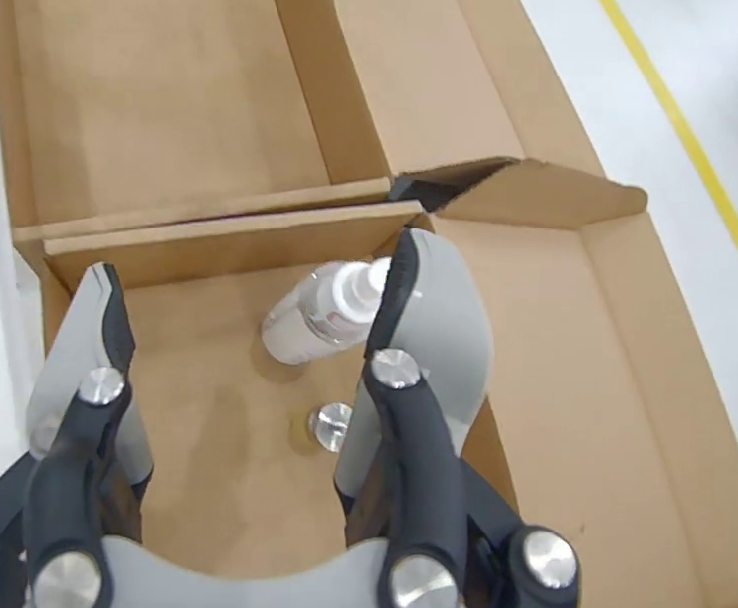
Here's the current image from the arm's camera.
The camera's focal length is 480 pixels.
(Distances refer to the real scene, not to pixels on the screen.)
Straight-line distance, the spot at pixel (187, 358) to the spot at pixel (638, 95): 69.3 in.
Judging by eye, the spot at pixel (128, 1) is 12.4 in from the camera.
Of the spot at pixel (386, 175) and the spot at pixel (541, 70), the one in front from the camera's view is the spot at pixel (386, 175).
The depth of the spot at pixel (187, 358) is 11.0 in.
